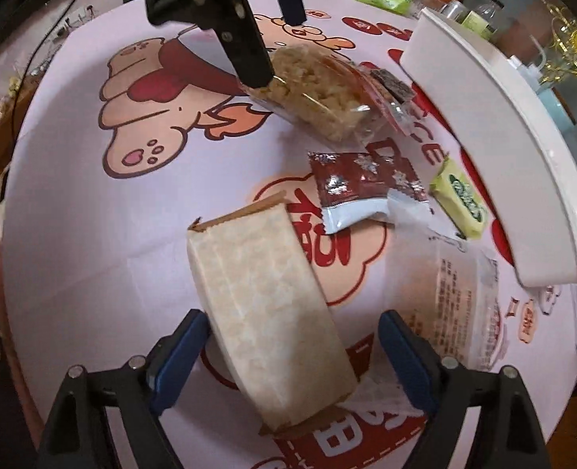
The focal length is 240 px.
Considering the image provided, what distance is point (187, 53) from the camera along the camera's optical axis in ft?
0.560

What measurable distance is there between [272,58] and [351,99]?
0.064 metres

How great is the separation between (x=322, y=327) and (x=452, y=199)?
131mm

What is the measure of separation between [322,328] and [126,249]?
11.8 cm

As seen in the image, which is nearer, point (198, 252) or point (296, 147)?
point (198, 252)

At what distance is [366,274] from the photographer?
13.7cm

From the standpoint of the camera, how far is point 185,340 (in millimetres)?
84

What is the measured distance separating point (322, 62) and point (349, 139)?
0.066 m

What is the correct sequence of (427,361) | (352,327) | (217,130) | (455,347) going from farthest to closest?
1. (217,130)
2. (352,327)
3. (455,347)
4. (427,361)

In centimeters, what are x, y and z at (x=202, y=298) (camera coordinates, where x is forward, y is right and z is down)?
(11.3, -4.3, 3.2)

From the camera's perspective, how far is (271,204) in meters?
0.130

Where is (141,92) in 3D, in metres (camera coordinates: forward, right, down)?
(0.151, -0.123, -0.121)

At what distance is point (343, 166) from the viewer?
141mm

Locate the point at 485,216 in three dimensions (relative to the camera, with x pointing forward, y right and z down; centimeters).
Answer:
(15.0, 16.1, -1.7)

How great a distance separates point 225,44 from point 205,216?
0.300ft

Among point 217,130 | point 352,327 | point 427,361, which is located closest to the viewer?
point 427,361

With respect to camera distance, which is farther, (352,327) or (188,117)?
(188,117)

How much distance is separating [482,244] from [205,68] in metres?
0.286

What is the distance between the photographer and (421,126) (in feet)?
0.610

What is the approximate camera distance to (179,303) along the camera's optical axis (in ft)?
0.382

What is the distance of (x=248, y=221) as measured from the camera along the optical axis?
12.0cm

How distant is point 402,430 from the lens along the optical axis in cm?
11.1

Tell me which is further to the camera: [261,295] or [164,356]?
[261,295]
